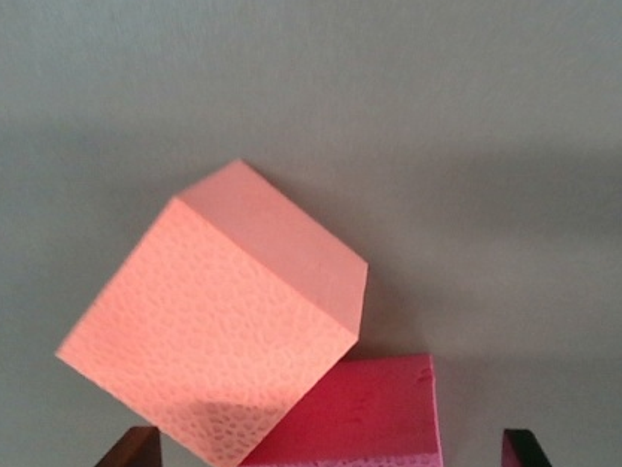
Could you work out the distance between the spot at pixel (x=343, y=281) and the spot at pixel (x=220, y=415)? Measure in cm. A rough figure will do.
5
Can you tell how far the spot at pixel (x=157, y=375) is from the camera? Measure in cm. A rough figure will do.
16
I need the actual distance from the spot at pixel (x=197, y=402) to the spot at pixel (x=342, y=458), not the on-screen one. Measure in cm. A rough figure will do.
4
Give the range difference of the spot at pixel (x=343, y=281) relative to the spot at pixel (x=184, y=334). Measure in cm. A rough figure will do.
2
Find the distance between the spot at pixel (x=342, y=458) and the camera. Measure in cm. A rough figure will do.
16
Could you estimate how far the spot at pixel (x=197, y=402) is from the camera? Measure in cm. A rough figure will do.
16
